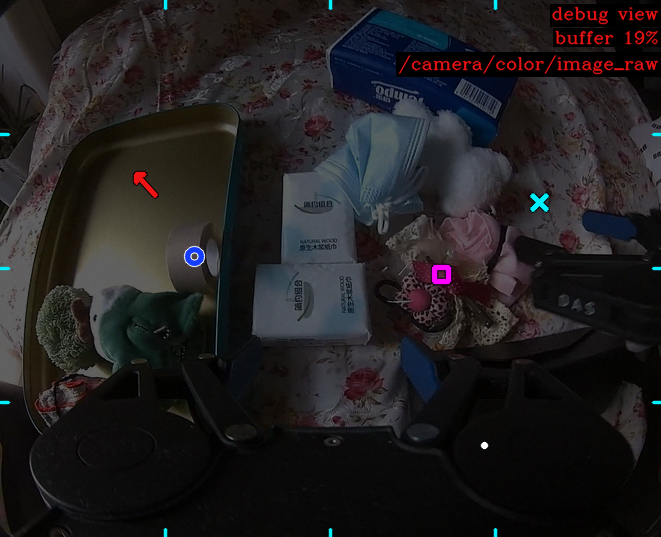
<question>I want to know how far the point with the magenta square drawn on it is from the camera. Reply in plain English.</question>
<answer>Somewhere near 19.8 cm.</answer>
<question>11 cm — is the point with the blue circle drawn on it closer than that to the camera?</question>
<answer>No</answer>
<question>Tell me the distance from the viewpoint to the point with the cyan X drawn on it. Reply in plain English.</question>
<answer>It's about 23.6 cm away.</answer>
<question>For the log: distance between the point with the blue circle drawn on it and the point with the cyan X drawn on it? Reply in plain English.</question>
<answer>My estimate is 28.7 cm.</answer>
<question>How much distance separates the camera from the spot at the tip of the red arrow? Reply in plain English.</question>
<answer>Maybe 24.9 cm.</answer>
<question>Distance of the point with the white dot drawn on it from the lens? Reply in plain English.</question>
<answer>Estimated at 5.1 cm.</answer>
